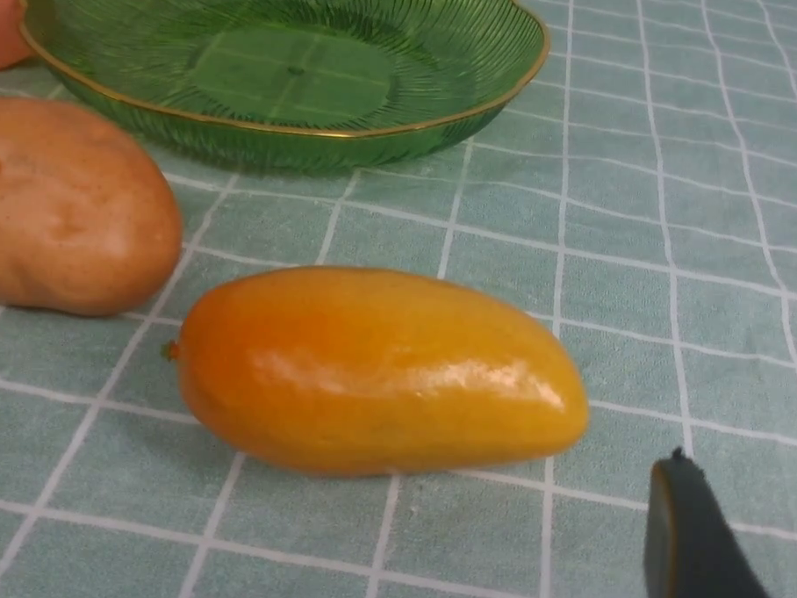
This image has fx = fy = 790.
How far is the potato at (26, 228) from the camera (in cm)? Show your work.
Actual size: about 6.6 cm
Edge pixels: (16, 306), (45, 100)
Apparent size = sqrt((45 - 16)^2 + (306 - 100)^2) = 208 px
Distance = focal length * actual size / apparent size = 790 * 6.6 / 208 = 25.1 cm
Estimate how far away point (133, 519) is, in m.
0.223
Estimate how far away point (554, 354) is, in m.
0.233
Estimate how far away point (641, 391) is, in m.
0.287
